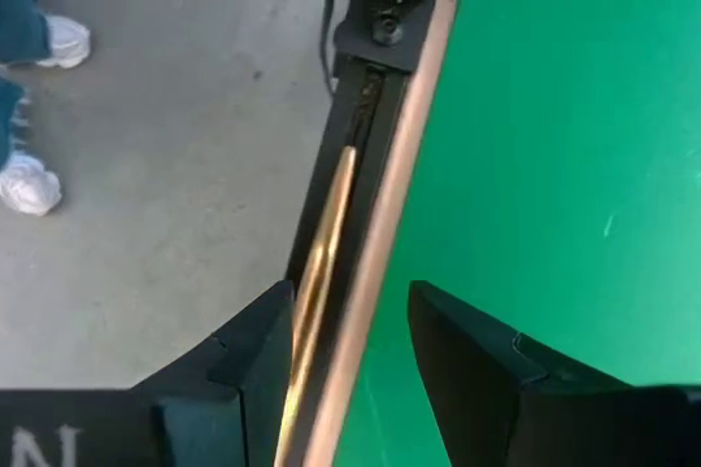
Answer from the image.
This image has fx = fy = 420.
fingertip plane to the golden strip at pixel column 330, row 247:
0.010 m
